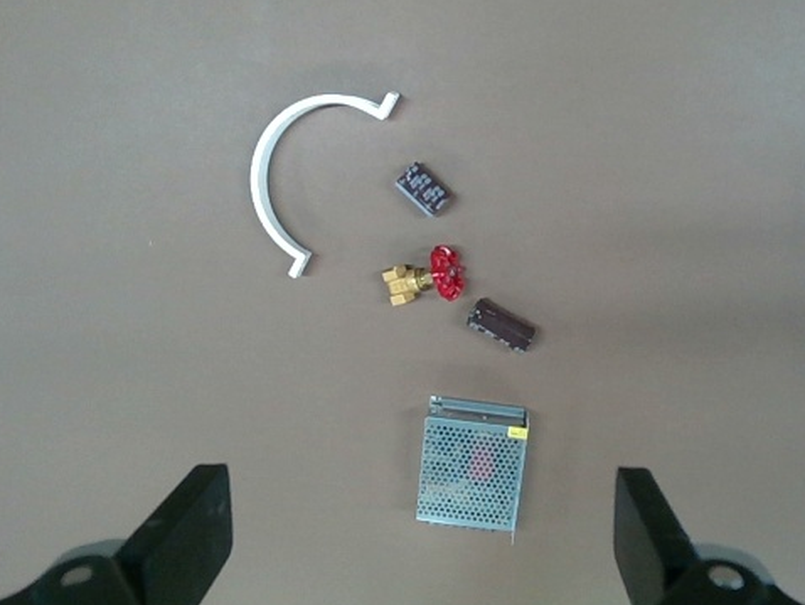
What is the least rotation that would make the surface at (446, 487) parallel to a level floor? 4 degrees
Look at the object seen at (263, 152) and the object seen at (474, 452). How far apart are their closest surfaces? 175 mm
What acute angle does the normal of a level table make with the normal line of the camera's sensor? 15 degrees
